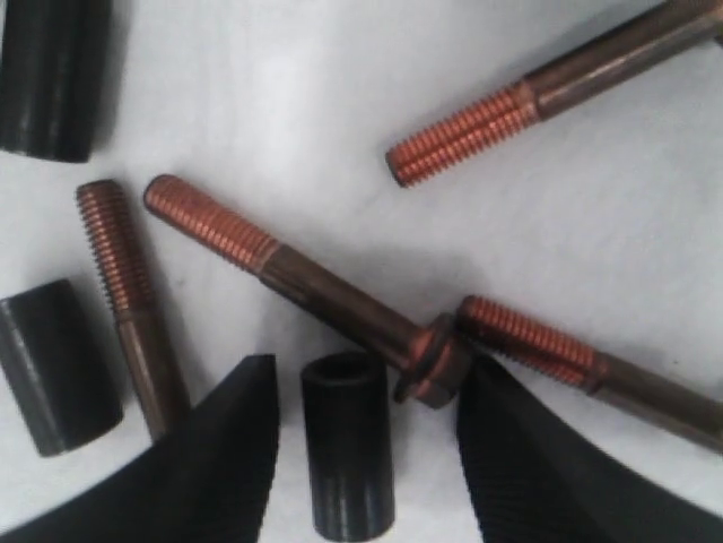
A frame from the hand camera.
> If I drew a straight line from the spot at pixel (669, 294) to the spot at pixel (415, 88), how long would it be (cm)? Reply in plain English.
Close to 6.4 cm.
> I want to know how far the spot at pixel (284, 61) is from the spot at pixel (59, 200). Answer in cm. Reply in plain English.
About 5.5 cm apart.
> how far away is the spot at pixel (415, 88) from the camera in this shot
Answer in cm. Reply in plain English.
Close to 10.9 cm.
> Looking at this photo, what's the depth of the spot at pixel (166, 61) (cm)? Reply in plain English.
About 11.1 cm.
> So which is further, the spot at pixel (59, 200) or the spot at pixel (611, 510)? Reply in plain English.
That's the spot at pixel (59, 200).
> The spot at pixel (284, 61) — depth (cm)? Reply in plain English.
About 11.0 cm from the camera.
